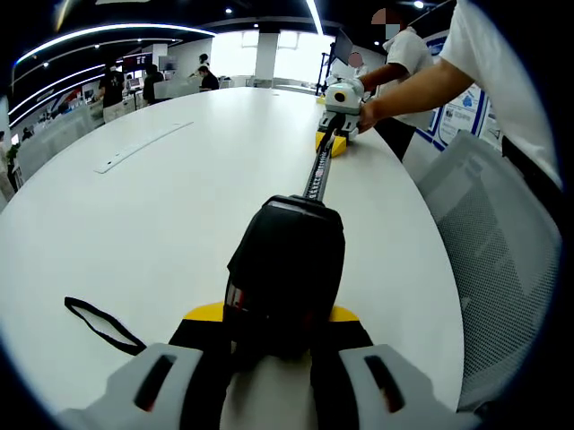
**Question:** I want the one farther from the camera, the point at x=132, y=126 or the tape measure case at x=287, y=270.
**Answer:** point at x=132, y=126

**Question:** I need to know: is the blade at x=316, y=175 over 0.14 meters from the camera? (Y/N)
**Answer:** Y

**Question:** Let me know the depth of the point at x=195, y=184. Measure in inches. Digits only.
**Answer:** 8.9

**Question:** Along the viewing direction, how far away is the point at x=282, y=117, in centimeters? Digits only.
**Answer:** 53.9

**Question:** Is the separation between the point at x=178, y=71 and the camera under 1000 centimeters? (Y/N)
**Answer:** Y

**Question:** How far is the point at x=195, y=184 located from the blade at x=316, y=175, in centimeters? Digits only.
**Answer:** 16.4

